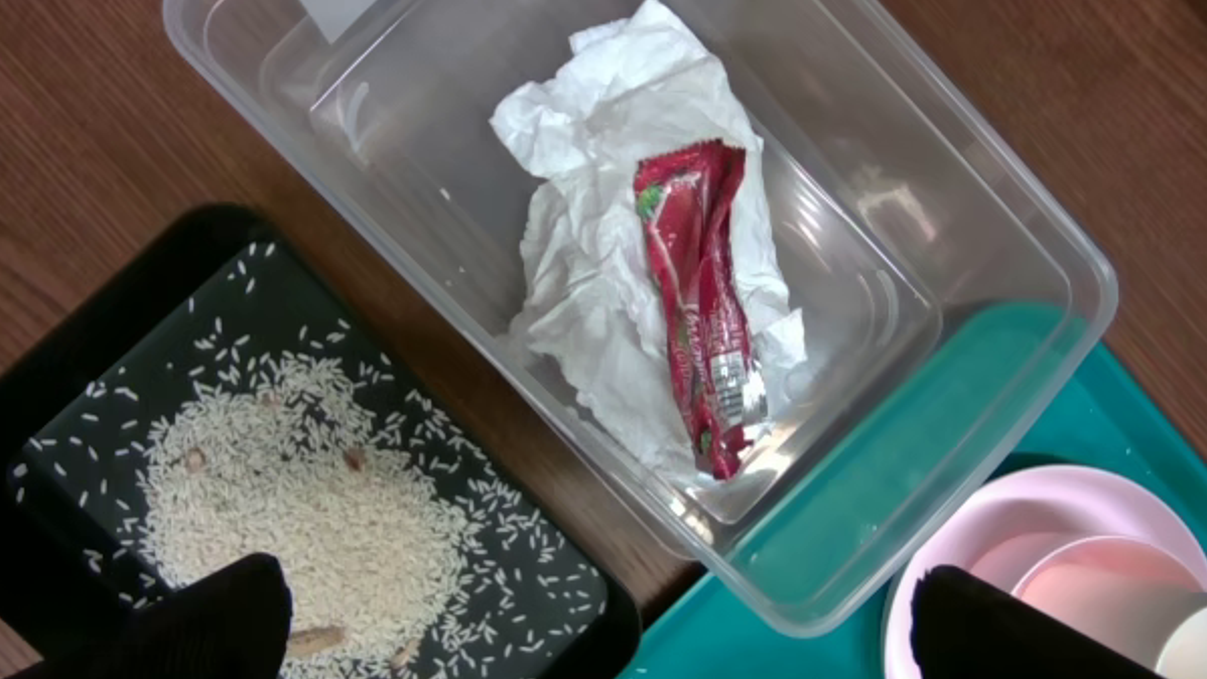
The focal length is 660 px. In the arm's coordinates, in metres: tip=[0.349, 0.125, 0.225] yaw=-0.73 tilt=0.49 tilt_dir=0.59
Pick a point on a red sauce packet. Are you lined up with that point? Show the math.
Red sauce packet: pixel (690, 178)
Where the gripper would land: (541, 435)
Offset right in the image ≈ 0.058 m
Offset up in the image ≈ 0.112 m
Image right, in the arm's axes = (cos(yaw), sin(yaw)) = (cos(-0.73), sin(-0.73)) = (0.745, -0.667)
Image up, in the arm's axes = (-sin(yaw), cos(yaw)) = (0.667, 0.745)
Move = offset right · image right + offset up · image up = 0.058 · (0.745, -0.667) + 0.112 · (0.667, 0.745) = (0.118, 0.045) m
New position = tip + move = (0.349, 0.125) + (0.118, 0.045) = (0.467, 0.170) m
Distance to move = √(0.118² + 0.045²) = 0.126 m
Lined up (within 0.02 m)? 0.126 ≥ 0.02, so no
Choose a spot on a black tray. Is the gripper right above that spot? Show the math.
Black tray: pixel (220, 260)
Where the gripper would land: (541, 435)
Offset right in the image ≈ -0.151 m
Offset up in the image ≈ 0.083 m
Image right, in the arm's axes = (cos(yaw), sin(yaw)) = (cos(-0.73), sin(-0.73)) = (0.745, -0.667)
Image up, in the arm's axes = (-sin(yaw), cos(yaw)) = (0.667, 0.745)
Move = offset right · image right + offset up · image up = -0.151 · (0.745, -0.667) + 0.083 · (0.667, 0.745) = (-0.057, 0.163) m
New position = tip + move = (0.349, 0.125) + (-0.057, 0.163) = (0.292, 0.288) m
Distance to move = √((-0.057)² + 0.163²) = 0.173 m
Lined up (within 0.02 m)? 0.173 ≥ 0.02, so no
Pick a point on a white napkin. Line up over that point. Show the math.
White napkin: pixel (635, 99)
Where the gripper would land: (541, 435)
Offset right in the image ≈ 0.040 m
Offset up in the image ≈ 0.154 m
Image right, in the arm's axes = (cos(yaw), sin(yaw)) = (cos(-0.73), sin(-0.73)) = (0.745, -0.667)
Image up, in the arm's axes = (-sin(yaw), cos(yaw)) = (0.667, 0.745)
Move = offset right · image right + offset up · image up = 0.040 · (0.745, -0.667) + 0.154 · (0.667, 0.745) = (0.133, 0.088) m
New position = tip + move = (0.349, 0.125) + (0.133, 0.088) = (0.482, 0.213) m
Distance to move = √(0.133² + 0.088²) = 0.159 m
Lined up already (within 0.02 m)? 0.159 ≥ 0.02, so no
